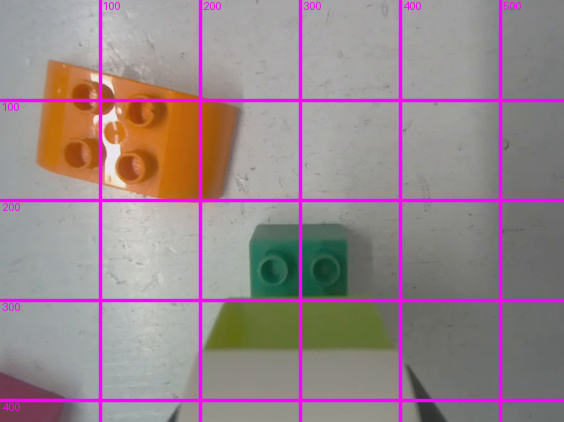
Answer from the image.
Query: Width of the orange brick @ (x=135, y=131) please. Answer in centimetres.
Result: Around 3.2cm.
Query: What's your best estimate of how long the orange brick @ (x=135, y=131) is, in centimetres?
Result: Around 6.1cm.
